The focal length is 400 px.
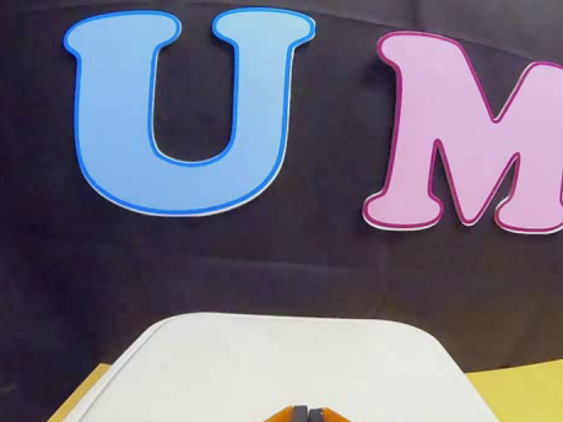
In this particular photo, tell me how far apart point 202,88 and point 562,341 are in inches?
32.58

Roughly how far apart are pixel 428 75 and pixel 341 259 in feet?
1.013

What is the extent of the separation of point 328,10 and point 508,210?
0.414 m

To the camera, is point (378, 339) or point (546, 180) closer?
point (378, 339)

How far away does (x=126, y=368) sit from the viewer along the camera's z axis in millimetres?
201

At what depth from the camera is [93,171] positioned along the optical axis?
0.461 meters

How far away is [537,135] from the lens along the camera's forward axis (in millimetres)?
492

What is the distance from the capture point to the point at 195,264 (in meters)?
0.514

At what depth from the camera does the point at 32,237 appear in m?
0.494

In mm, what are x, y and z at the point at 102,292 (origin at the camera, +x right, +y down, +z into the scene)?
(-267, 132, 526)

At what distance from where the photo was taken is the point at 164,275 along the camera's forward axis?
1.698 ft

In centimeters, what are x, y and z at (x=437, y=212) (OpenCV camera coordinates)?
(21.7, 0.1, 51.7)

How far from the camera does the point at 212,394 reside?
7.23 inches

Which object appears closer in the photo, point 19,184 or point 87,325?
point 19,184

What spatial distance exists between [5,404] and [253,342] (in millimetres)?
727

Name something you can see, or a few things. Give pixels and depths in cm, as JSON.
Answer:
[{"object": "white bin", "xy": [283, 396], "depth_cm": 18.4}]

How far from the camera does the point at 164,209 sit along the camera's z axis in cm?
48.4

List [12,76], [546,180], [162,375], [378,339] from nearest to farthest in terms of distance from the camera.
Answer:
1. [162,375]
2. [378,339]
3. [12,76]
4. [546,180]
